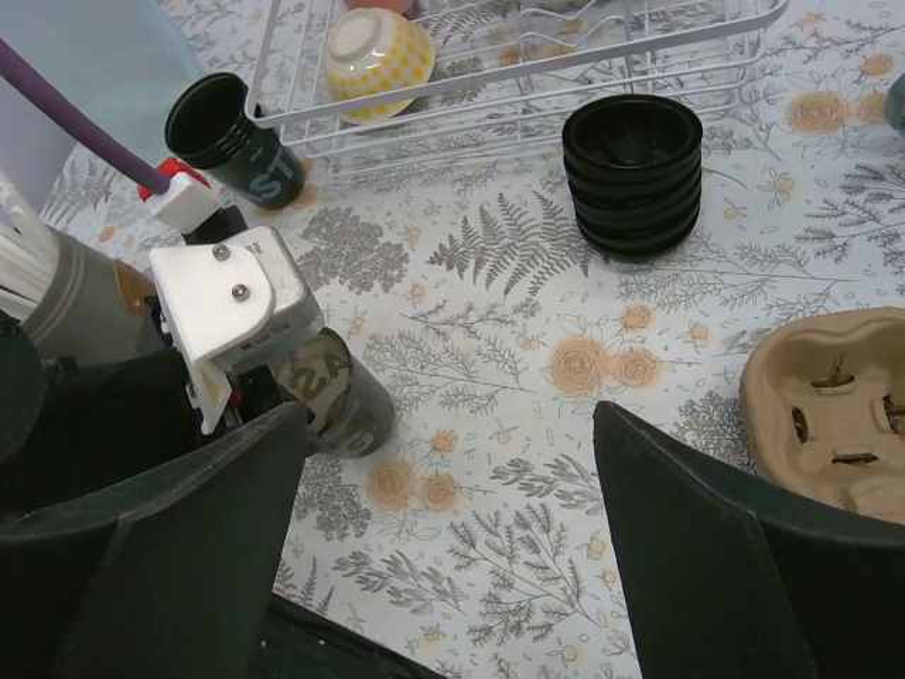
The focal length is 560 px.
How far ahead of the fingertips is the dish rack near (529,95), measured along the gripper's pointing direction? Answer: Roughly 16.6 inches
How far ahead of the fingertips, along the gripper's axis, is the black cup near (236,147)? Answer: Roughly 14.0 inches
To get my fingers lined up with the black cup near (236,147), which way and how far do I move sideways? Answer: Left: 7.4 inches
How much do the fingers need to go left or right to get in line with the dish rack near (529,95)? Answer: Right: 2.7 inches
